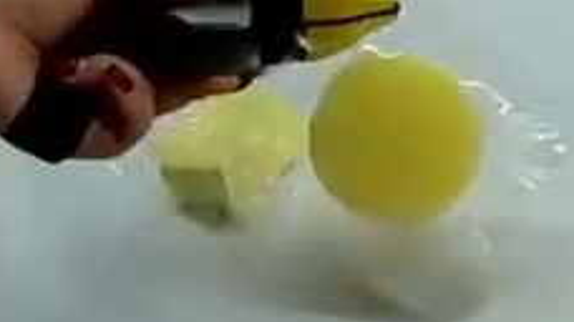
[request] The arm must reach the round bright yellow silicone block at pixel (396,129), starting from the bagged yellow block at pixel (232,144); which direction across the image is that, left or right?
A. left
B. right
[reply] B
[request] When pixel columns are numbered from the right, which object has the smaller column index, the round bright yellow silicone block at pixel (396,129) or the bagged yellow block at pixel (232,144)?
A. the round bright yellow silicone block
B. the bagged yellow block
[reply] A
